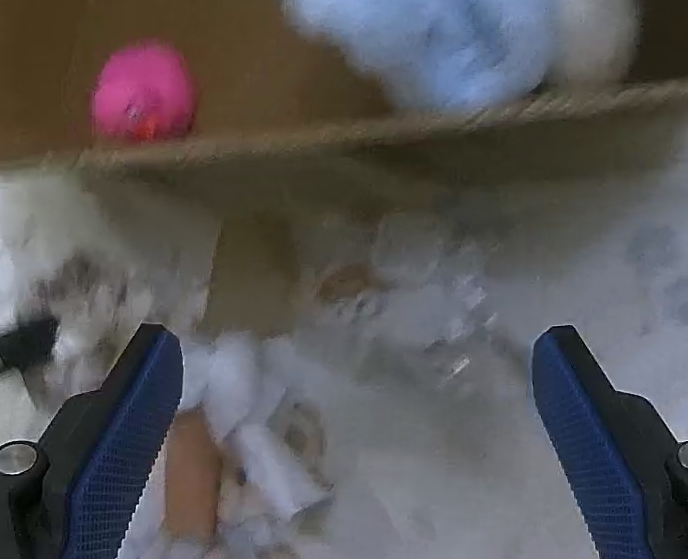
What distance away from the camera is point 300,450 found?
22.0 cm

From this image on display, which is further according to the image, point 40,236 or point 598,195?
point 40,236

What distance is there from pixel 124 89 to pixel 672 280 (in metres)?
0.212

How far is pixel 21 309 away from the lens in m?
0.308

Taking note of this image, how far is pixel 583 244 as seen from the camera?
0.579 ft

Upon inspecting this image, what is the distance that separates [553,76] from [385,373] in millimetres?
110

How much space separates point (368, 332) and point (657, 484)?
141 millimetres

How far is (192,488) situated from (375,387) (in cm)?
8.8

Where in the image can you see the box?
(327, 146)

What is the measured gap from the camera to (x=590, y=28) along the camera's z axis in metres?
0.137

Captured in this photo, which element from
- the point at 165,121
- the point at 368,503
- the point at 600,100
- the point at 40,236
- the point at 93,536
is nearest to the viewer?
the point at 93,536

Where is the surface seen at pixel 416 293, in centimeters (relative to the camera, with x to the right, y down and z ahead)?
(2.3, 0.5, 19.6)

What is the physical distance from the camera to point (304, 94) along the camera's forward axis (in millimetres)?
223

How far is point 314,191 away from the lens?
0.219m

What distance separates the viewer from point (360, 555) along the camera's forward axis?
20.4 cm

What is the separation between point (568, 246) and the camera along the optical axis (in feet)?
0.586

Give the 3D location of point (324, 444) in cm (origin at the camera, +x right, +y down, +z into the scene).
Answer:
(-0.7, 5.9, 21.5)

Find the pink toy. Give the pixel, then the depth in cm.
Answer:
(147, 91), 23.4 cm

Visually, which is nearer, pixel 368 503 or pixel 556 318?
pixel 556 318
